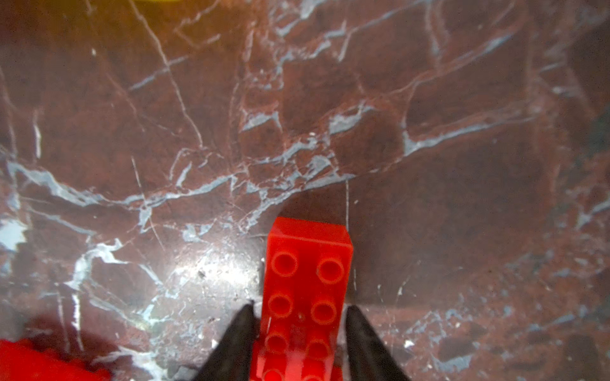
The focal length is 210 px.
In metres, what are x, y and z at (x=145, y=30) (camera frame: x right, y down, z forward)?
(-0.059, -0.060, 0.085)

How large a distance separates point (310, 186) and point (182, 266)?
7.4cm

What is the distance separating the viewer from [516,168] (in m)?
0.086

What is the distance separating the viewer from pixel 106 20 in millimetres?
85

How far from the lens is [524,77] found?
0.259 ft

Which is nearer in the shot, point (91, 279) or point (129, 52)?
point (129, 52)

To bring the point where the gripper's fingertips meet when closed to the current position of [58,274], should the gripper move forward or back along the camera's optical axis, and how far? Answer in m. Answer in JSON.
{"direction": "forward", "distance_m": 0.019}

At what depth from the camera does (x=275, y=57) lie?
8.3 centimetres

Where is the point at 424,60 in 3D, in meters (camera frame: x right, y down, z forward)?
(0.047, -0.046, 0.080)

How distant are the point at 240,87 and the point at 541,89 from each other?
0.113m

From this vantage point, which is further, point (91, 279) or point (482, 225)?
point (91, 279)

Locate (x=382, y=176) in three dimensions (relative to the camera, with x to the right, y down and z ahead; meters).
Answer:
(0.036, -0.006, 0.090)

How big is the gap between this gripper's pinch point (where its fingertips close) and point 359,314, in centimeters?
2.8

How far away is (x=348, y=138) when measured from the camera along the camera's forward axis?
0.288ft

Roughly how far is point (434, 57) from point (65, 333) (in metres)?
0.223

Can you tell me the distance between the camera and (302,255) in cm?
7.9

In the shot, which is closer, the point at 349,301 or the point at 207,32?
the point at 207,32

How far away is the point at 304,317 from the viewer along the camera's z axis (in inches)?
3.24

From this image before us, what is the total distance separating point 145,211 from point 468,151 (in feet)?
0.468

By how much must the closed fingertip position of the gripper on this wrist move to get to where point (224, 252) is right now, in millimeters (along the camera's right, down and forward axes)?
(-33, -23, 9)

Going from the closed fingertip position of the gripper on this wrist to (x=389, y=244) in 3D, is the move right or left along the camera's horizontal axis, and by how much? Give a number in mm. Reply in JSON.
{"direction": "right", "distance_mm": 42}

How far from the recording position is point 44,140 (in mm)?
98

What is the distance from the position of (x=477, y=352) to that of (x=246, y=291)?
0.117 meters

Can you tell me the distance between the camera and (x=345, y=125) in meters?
0.087

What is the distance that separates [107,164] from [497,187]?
168mm
